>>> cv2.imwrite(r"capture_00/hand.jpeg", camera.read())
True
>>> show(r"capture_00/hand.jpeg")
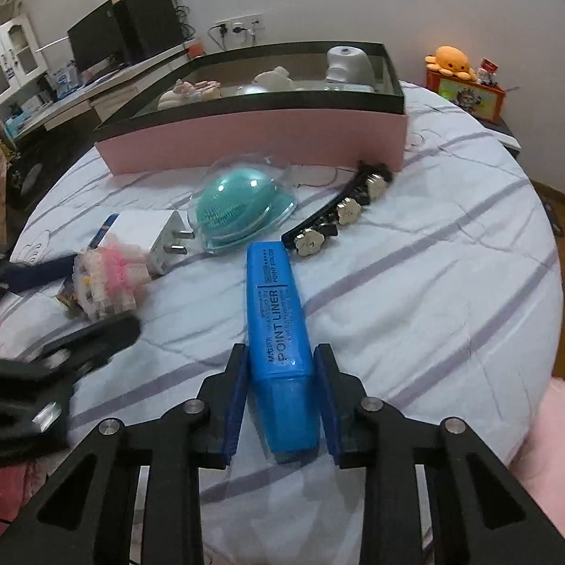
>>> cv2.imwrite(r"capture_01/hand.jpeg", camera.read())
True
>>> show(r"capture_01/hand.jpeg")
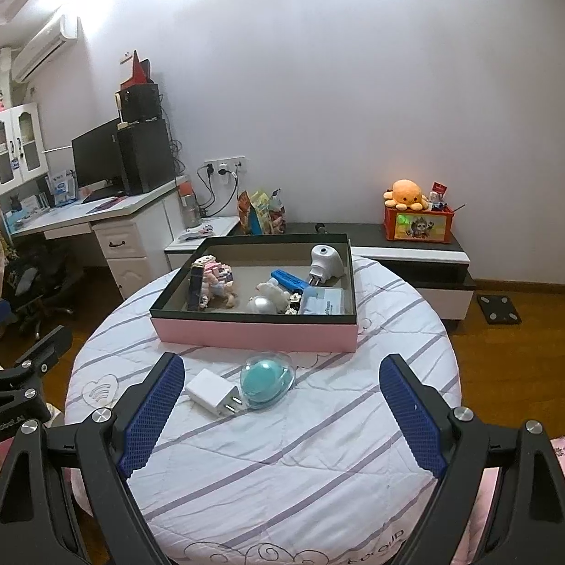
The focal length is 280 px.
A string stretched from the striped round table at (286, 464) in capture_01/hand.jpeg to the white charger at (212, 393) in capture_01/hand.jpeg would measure 11.3 centimetres.
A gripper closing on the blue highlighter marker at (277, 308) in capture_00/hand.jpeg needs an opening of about 2.4 centimetres.
